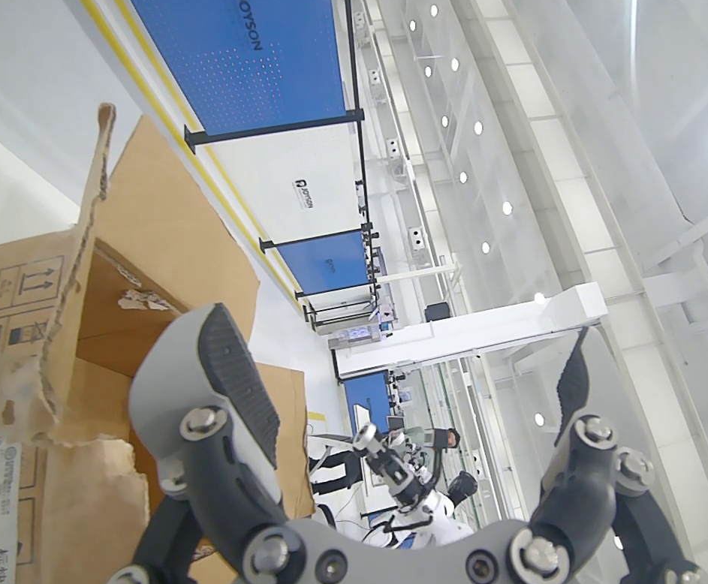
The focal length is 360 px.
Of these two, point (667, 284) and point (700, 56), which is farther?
point (667, 284)

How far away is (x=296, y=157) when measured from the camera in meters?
2.777

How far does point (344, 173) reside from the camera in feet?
9.830

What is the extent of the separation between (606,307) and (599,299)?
132 millimetres

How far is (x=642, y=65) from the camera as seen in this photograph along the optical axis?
398.9 cm

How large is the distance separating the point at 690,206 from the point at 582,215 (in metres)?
1.320

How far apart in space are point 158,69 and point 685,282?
5.689m

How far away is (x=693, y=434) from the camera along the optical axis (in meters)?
3.749

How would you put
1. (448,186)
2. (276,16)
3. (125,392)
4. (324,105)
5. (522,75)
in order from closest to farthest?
(125,392) → (276,16) → (324,105) → (522,75) → (448,186)

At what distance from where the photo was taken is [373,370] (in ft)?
19.854

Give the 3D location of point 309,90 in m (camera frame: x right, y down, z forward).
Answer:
(-0.271, -1.241, 2.313)

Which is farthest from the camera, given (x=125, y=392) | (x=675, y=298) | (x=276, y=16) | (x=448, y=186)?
(x=448, y=186)

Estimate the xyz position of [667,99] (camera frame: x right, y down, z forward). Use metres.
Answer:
(3.704, -2.351, 3.758)

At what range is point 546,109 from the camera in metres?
5.448

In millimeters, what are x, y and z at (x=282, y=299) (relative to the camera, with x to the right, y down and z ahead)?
(-806, 92, 4268)

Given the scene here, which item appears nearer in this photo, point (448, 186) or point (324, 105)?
point (324, 105)

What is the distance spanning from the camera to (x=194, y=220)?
40.8cm

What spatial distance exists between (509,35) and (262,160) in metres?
5.724

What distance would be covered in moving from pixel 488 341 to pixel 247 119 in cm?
461.5

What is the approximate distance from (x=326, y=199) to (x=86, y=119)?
1.878 m

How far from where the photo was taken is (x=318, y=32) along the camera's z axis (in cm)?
200.4

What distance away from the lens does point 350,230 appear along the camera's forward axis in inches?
145.08

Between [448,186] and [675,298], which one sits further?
[448,186]
